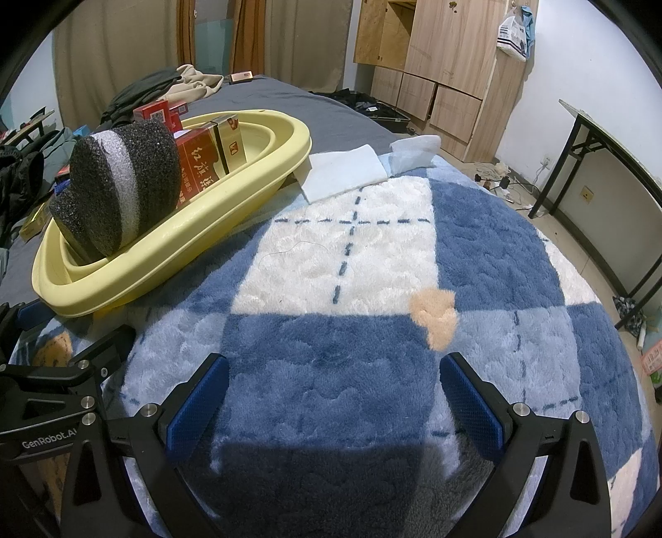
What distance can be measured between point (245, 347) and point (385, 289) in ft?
0.244

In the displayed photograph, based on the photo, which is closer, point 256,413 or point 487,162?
point 256,413

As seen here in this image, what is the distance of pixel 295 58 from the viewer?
5.262 ft

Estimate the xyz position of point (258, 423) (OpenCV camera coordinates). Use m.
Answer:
(-0.032, 0.061, 0.094)

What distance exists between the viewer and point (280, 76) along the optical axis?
5.566 feet

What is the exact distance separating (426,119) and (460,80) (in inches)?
18.74

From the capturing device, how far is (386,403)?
0.096m

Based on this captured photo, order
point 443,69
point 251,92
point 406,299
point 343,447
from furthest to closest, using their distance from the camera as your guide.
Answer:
point 443,69 > point 251,92 > point 406,299 > point 343,447

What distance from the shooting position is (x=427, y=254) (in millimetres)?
135

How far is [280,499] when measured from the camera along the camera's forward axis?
0.073m

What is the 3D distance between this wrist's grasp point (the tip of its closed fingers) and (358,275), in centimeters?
4.1

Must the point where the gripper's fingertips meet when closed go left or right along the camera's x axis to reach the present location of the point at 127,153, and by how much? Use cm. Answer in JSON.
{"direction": "left", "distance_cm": 10.6}

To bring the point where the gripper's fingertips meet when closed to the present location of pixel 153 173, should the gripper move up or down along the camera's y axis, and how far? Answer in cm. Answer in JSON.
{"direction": "up", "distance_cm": 9.2}

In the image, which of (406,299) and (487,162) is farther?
(487,162)

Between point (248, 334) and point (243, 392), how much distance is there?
2.9 centimetres

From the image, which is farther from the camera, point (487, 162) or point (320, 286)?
point (487, 162)

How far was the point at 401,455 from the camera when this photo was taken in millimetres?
81

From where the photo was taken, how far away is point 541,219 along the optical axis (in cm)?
130.2

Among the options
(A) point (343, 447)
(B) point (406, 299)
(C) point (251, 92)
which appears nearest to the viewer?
(A) point (343, 447)

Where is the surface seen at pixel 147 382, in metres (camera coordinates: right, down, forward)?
(-0.093, 0.052, 0.097)

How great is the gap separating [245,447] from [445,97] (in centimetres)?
212.5

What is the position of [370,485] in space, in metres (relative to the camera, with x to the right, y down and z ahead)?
(0.014, 0.078, 0.075)

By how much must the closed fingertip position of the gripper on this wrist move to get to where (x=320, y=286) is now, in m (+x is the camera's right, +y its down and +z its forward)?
(-0.008, -0.033, 0.006)

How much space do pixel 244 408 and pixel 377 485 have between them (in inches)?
2.50

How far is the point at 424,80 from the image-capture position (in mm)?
1496

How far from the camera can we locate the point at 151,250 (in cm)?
10.6

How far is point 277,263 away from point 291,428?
0.089m
